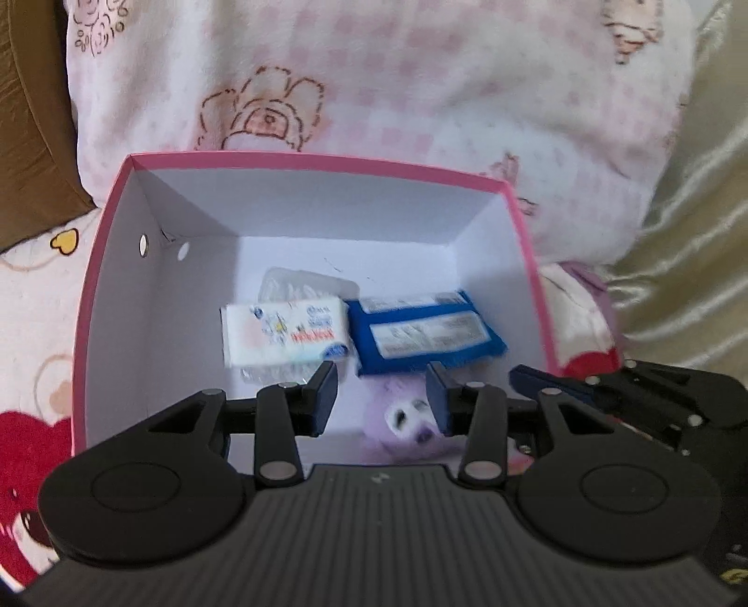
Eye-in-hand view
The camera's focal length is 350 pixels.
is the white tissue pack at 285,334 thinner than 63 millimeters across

Yep

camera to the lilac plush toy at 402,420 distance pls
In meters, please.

I'd say 0.232 meters.

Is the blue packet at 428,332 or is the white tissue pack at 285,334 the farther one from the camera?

The blue packet, I'd say.

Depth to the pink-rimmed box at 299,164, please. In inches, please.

About 8.4 inches from the camera.

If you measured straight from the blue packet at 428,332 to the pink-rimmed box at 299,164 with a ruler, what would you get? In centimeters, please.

It's about 14.9 centimeters.

